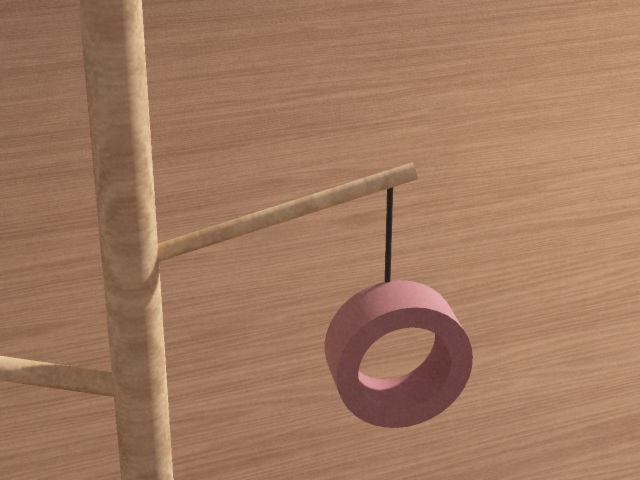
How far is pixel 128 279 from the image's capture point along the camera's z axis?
1.273 ft

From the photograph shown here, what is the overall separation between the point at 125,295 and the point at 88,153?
2.674 ft

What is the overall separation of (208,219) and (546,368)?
34.4 cm

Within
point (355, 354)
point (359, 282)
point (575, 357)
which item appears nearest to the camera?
point (355, 354)

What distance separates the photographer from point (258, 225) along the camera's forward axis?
39.5 centimetres

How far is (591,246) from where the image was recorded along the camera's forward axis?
100.7 centimetres

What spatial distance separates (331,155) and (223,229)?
0.790m

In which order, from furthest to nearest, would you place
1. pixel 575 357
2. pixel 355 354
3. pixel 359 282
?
pixel 359 282, pixel 575 357, pixel 355 354

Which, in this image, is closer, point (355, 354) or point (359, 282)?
point (355, 354)

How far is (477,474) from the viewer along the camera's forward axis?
73.7 cm

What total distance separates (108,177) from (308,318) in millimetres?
538

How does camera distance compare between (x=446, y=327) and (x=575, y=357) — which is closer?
(x=446, y=327)

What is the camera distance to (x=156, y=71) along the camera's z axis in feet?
4.593

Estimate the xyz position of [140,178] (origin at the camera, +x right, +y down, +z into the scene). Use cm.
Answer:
(-5.5, -1.9, 37.5)

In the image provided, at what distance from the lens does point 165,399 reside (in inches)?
16.38

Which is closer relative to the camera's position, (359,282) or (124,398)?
(124,398)

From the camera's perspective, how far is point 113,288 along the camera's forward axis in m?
0.391

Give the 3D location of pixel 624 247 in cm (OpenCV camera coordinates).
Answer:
(24.9, 0.6, 100.5)

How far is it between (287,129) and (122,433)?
84.2 cm

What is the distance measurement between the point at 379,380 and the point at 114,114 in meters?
0.137

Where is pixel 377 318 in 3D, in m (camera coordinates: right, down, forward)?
(0.019, 0.025, 0.399)

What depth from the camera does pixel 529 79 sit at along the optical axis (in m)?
1.375

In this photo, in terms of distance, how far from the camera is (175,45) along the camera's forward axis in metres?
1.486
